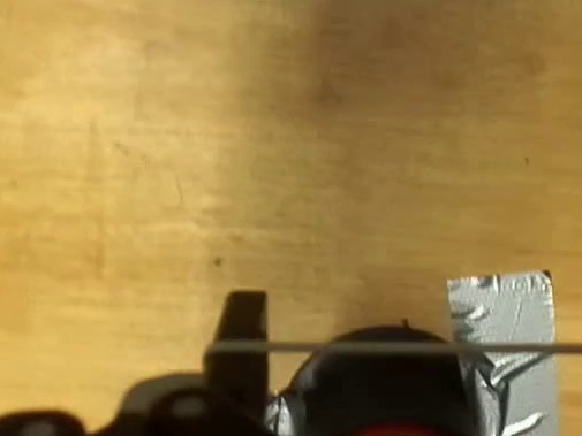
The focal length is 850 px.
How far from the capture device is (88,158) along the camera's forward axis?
1.266 feet

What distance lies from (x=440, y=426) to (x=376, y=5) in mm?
179

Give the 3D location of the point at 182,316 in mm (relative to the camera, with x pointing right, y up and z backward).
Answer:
(-50, -46, -400)

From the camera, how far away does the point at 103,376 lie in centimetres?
40.7

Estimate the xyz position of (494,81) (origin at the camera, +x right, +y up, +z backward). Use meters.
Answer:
(0.090, 0.061, -0.369)

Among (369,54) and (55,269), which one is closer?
(369,54)

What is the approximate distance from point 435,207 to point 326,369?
9.0cm

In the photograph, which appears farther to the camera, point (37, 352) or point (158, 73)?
point (37, 352)

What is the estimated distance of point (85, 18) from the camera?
37.0 centimetres

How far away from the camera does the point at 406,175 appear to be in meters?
0.381

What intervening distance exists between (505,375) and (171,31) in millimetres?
221

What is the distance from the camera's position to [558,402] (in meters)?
0.399

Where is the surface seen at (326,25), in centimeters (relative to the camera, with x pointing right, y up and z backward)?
(1.6, 8.4, -36.6)

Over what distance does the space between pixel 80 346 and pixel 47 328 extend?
0.017 m

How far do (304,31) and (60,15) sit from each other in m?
0.106

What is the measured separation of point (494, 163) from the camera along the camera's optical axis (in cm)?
37.8

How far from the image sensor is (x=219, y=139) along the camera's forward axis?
0.381 m

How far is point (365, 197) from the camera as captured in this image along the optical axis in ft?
1.259

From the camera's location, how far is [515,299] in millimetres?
390

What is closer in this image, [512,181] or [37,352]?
[512,181]

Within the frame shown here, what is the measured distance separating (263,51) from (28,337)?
0.174 m
